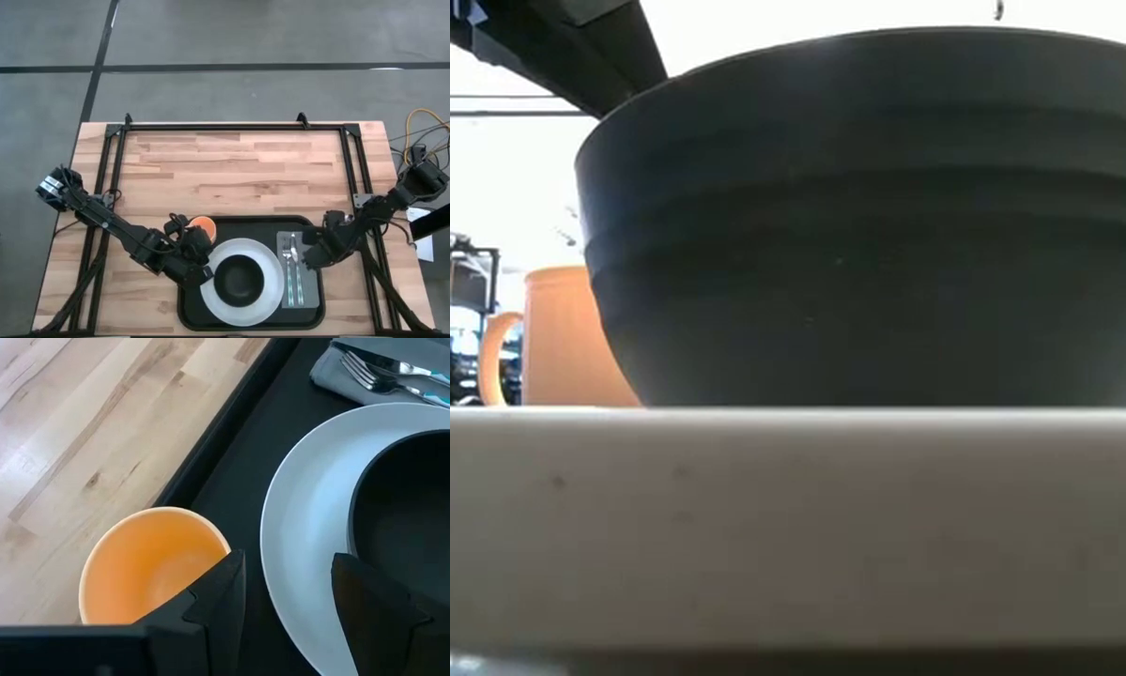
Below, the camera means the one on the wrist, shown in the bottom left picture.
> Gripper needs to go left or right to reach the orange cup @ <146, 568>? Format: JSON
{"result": "left"}
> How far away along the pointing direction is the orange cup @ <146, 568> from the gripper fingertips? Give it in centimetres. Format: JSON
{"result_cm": 11.3}
